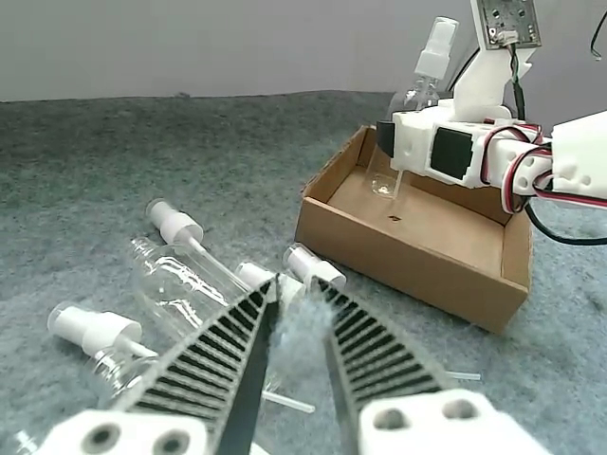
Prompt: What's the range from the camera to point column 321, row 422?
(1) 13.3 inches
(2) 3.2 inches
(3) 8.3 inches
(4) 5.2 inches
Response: (3) 8.3 inches

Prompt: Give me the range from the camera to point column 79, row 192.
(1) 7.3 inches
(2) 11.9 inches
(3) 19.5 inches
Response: (2) 11.9 inches

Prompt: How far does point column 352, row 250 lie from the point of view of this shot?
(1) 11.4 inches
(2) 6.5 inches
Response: (1) 11.4 inches

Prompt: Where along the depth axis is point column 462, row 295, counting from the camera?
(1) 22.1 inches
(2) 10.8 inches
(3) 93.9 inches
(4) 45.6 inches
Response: (2) 10.8 inches

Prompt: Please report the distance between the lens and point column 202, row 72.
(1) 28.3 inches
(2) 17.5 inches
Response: (2) 17.5 inches

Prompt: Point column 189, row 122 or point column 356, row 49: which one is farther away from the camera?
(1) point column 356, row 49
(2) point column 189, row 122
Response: (1) point column 356, row 49

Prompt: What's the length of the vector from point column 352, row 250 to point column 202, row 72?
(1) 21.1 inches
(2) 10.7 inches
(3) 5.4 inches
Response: (2) 10.7 inches

